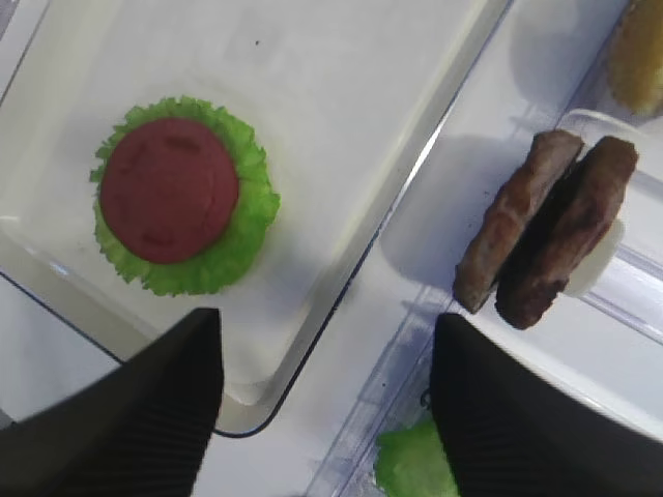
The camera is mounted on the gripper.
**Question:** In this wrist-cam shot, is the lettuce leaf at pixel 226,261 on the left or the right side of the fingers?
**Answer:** left

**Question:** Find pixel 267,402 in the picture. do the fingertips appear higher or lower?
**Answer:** higher

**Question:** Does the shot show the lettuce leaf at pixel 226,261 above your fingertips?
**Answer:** yes

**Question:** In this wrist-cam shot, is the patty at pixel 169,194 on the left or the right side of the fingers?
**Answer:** left

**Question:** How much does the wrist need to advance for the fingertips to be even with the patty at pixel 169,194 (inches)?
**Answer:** around 6.9 in

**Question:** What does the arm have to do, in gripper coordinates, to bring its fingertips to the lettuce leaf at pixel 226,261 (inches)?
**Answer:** left: 2.4 in / down: 2.2 in / forward: 6.4 in

